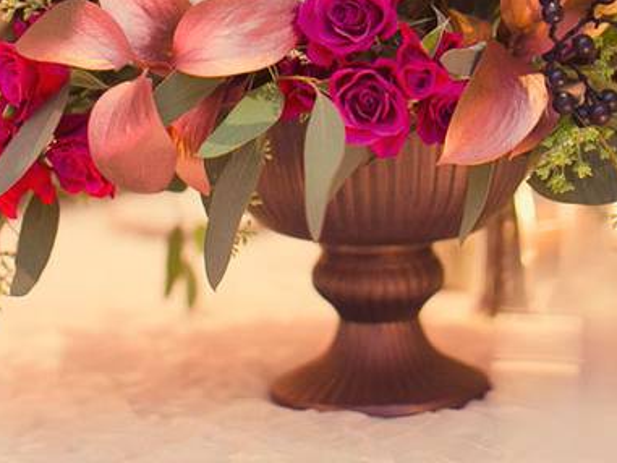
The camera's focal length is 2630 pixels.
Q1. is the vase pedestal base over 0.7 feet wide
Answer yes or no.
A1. no

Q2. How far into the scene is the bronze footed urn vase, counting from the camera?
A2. approx. 4.1 feet

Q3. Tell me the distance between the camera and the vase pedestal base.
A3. approx. 4.1 feet

